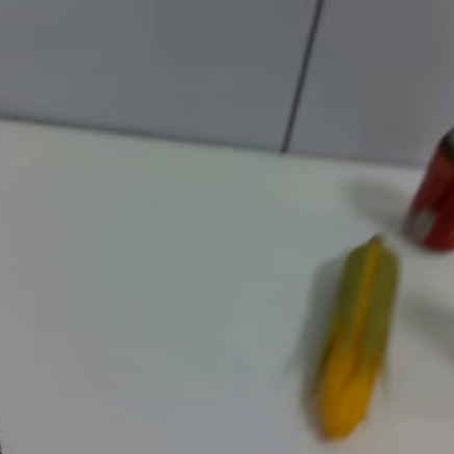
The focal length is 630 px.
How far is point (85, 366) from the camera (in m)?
0.419
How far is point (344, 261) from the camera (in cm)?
53.8
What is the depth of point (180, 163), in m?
0.606
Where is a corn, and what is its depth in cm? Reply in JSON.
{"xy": [353, 357], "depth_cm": 41.4}
